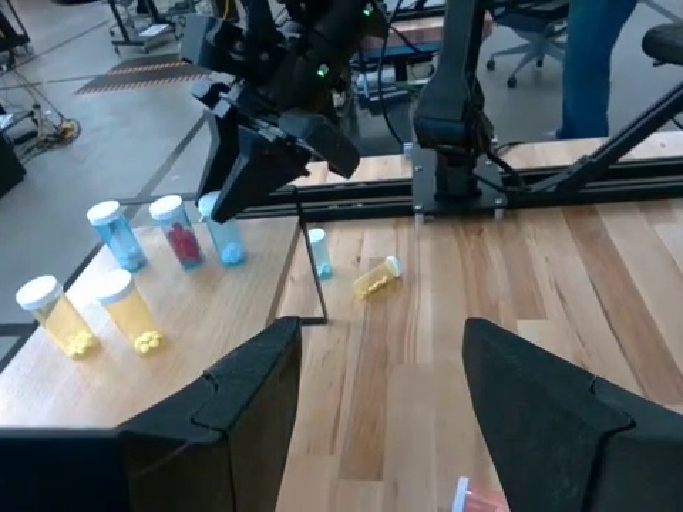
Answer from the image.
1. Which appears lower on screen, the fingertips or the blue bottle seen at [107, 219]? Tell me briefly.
The fingertips are lower in the photo.
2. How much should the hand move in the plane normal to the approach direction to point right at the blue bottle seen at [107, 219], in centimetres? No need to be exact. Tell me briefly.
Move 21 centimetres to the left and 4 centimetres down.
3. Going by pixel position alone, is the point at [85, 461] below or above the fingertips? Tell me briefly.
The point at [85, 461] appears below the fingertips in the photo.
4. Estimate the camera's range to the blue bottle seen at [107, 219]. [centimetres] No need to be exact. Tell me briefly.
I'd say 38 centimetres.
